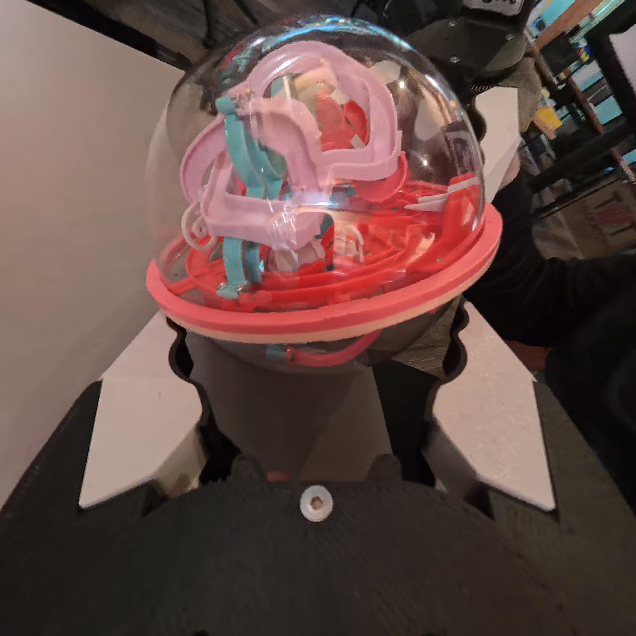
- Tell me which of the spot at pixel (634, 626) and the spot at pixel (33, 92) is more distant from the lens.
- the spot at pixel (33, 92)
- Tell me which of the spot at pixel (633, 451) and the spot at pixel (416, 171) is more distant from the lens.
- the spot at pixel (633, 451)
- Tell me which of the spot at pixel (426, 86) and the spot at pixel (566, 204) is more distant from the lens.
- the spot at pixel (566, 204)
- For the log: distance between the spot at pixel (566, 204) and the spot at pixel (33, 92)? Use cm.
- Best guess: 492.8 cm.
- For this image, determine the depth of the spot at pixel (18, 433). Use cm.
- Maybe 12.8 cm.
